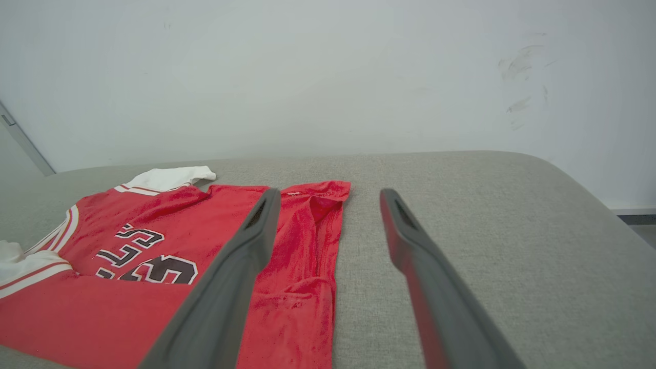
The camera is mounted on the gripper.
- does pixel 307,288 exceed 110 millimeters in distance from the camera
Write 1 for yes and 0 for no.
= 1
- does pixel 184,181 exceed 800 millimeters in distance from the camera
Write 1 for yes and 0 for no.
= 0
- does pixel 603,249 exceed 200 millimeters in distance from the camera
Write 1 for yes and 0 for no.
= 1
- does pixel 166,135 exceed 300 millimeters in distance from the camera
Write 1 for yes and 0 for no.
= 1
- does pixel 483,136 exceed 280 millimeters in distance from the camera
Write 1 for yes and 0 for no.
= 1
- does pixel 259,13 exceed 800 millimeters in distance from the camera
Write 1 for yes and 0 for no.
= 0
